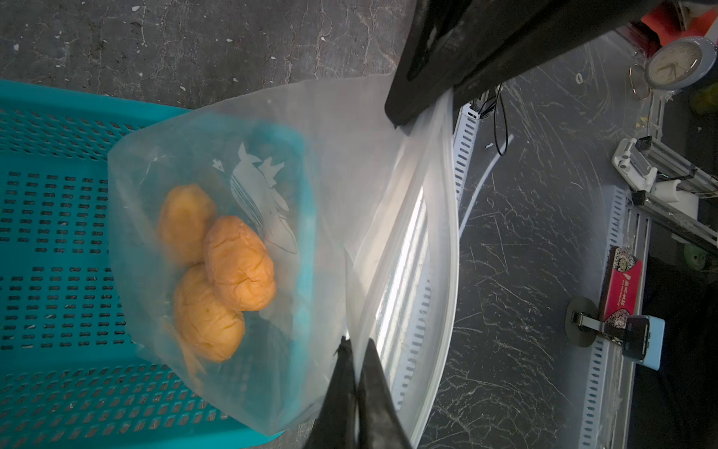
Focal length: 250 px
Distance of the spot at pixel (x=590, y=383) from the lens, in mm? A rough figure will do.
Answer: 458
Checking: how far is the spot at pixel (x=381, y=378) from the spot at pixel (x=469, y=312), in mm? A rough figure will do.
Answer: 389
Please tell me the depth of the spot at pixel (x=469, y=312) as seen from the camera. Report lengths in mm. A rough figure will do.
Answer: 398
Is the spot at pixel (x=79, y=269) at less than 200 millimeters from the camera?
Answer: no
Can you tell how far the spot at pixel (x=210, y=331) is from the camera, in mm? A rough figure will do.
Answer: 211
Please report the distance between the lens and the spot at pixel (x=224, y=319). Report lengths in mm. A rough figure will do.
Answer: 215
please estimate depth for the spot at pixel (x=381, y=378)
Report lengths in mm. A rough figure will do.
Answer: 65
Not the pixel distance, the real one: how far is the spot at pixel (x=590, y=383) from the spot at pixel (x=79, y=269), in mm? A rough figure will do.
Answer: 784
